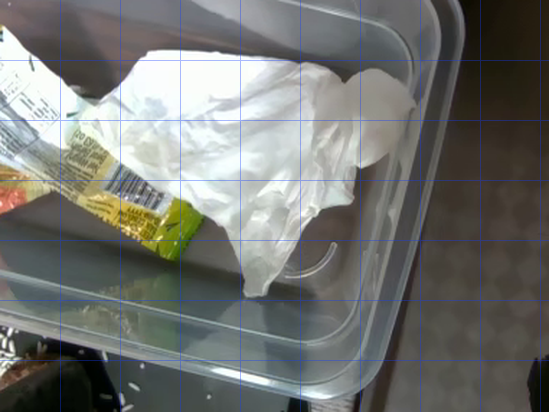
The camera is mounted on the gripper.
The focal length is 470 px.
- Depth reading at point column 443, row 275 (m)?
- Around 0.223 m.
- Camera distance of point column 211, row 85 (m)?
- It's about 0.223 m away.
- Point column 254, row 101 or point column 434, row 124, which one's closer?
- It looks like point column 434, row 124 is nearer.
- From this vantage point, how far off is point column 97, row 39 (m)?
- It's 0.244 m away.
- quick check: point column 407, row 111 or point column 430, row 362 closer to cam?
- Looks like point column 407, row 111.
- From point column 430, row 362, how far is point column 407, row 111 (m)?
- Best guess: 0.137 m.
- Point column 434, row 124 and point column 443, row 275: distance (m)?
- approx 0.113 m
